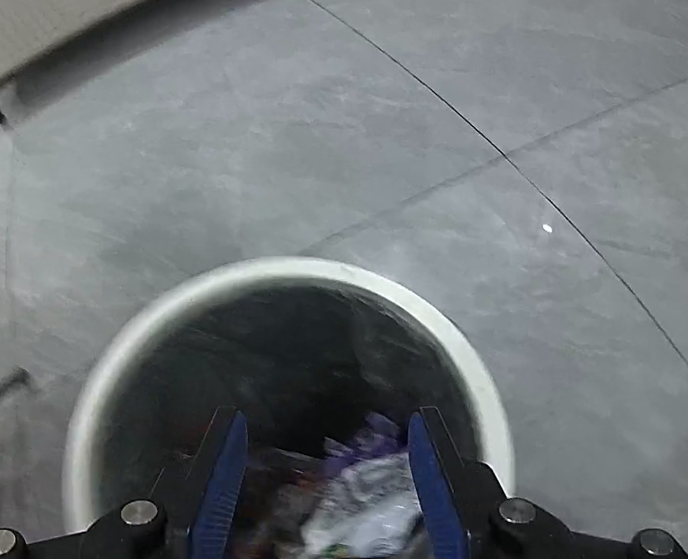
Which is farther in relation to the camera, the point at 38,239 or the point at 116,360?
the point at 38,239

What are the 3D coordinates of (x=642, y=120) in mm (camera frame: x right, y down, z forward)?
(530, -285, 709)

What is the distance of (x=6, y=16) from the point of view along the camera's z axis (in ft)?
2.718

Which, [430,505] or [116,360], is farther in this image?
[116,360]

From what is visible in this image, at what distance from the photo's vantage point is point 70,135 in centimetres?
90.3

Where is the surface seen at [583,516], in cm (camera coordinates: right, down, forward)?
(25.3, 24.4, 41.8)

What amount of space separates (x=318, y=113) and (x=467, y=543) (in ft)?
2.612

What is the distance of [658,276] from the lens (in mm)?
552

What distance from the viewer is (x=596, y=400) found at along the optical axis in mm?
483

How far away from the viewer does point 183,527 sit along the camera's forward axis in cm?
7.4

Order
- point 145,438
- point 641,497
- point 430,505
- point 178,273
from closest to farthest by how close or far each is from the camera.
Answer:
1. point 430,505
2. point 145,438
3. point 641,497
4. point 178,273

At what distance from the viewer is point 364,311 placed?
0.972 ft

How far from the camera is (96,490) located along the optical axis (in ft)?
0.796

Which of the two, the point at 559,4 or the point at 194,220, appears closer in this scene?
the point at 194,220

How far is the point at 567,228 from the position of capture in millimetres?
610

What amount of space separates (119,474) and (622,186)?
28.49 inches

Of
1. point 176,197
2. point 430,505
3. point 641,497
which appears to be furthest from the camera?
point 176,197

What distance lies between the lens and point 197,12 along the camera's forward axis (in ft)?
3.685

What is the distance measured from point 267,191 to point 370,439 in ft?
1.406

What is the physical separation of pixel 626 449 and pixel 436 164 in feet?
1.543

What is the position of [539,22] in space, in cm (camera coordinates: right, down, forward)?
(43.6, -57.2, 90.5)

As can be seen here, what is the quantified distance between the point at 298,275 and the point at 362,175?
17.07 inches

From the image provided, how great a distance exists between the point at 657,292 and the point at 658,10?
93.1 cm
